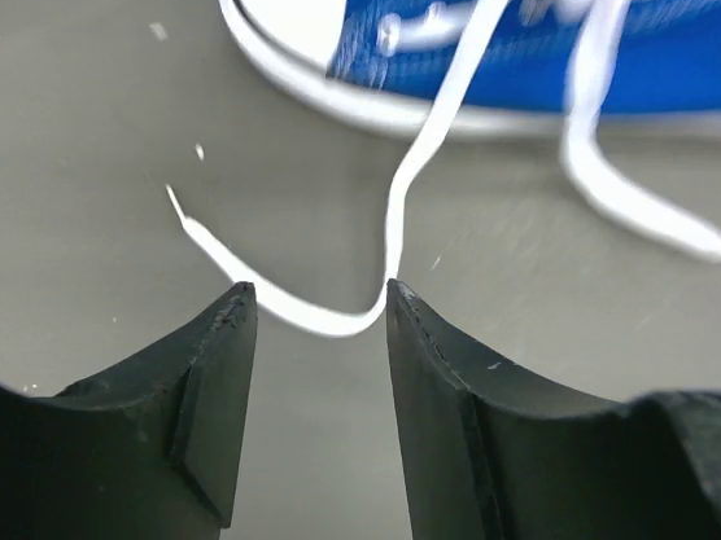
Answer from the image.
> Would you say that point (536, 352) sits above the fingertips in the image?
no
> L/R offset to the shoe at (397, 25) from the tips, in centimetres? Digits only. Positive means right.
2.7
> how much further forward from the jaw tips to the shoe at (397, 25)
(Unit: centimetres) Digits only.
9.3
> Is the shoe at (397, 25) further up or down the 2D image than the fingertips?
up
